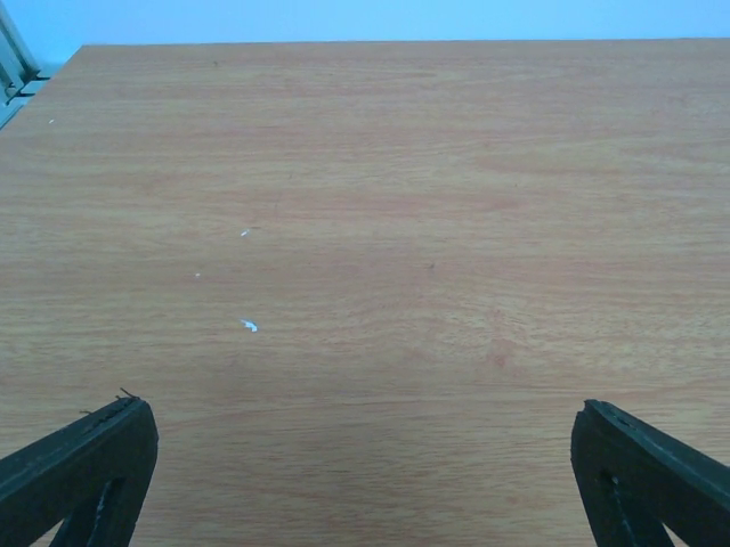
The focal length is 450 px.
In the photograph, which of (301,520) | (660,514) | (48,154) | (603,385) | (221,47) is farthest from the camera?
(221,47)

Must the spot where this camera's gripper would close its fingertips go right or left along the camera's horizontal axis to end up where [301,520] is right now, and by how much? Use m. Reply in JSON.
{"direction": "left", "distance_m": 0.021}

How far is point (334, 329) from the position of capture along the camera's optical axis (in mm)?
199

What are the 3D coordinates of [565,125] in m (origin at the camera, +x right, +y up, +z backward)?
(0.141, 0.100, -0.307)

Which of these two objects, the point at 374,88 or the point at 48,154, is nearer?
the point at 48,154

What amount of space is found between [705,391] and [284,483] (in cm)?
16.9

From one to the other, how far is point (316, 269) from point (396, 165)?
0.315ft

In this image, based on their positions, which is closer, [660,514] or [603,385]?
[660,514]

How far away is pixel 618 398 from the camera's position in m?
0.177

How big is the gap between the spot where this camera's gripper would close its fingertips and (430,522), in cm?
7.7

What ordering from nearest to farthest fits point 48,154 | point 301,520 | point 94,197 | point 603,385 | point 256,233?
point 301,520 < point 603,385 < point 256,233 < point 94,197 < point 48,154

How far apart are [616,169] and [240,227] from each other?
230 mm

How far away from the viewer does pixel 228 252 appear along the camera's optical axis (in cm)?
23.1

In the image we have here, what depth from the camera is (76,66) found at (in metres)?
0.374

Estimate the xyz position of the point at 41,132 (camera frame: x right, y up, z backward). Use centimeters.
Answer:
(-22.2, 9.5, -30.6)

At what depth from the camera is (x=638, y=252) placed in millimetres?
229

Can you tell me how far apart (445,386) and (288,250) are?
0.346 ft

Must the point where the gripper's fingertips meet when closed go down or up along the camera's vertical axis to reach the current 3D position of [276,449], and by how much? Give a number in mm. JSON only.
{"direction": "down", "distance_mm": 33}

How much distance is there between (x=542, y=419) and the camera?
6.75 inches

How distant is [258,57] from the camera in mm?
382

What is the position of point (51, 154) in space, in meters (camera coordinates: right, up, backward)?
(-0.203, 0.076, -0.290)

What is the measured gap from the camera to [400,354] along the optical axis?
0.191m

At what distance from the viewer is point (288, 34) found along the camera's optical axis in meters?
0.398

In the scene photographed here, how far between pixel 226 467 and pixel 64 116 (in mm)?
294

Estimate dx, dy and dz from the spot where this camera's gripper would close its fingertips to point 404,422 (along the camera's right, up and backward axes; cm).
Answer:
(1.6, -2.5, -7.6)

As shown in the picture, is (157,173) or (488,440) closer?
(488,440)

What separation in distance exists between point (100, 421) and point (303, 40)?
0.398 metres
